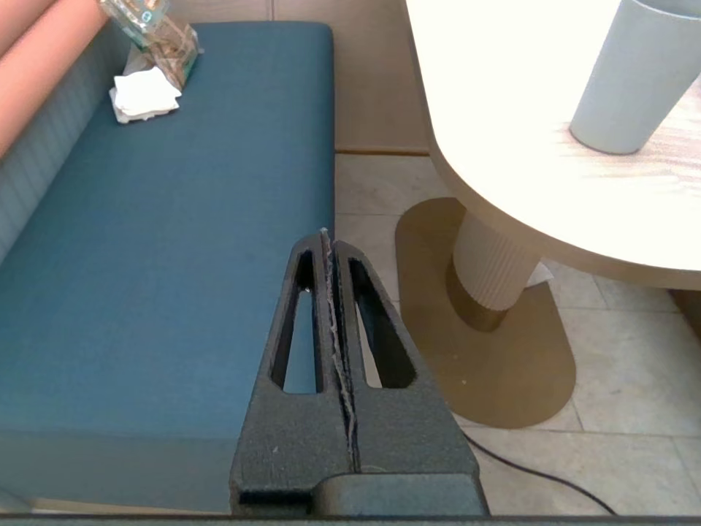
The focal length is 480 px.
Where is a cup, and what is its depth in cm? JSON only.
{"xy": [642, 73], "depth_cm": 35.7}
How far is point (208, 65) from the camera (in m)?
1.175
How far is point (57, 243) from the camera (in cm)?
78.0
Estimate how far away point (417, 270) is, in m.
1.270
